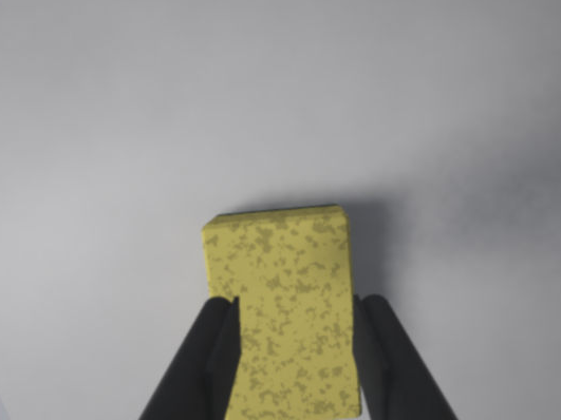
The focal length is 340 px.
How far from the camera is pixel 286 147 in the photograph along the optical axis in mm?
182

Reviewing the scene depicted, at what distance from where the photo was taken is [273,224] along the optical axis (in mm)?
158

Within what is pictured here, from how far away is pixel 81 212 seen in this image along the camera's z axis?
0.192 m

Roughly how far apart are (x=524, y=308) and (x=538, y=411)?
6.8 centimetres

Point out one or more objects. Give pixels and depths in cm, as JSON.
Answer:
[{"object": "sponge", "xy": [287, 312], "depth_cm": 16.5}]

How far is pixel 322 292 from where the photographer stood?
0.163m

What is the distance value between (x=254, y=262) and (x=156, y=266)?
0.067 meters

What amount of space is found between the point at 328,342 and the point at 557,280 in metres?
0.140

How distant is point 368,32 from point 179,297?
17.7 centimetres

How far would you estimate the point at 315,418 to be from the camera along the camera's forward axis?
174mm

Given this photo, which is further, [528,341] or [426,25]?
[528,341]

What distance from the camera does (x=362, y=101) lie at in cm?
17.7

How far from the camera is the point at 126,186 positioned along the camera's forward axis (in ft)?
0.618

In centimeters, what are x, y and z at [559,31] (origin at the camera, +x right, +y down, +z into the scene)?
(14.5, -9.3, 16.7)

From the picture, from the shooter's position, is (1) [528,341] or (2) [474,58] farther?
(1) [528,341]

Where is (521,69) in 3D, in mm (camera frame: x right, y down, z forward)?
(127, -74, 171)

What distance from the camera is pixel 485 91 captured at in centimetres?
17.3
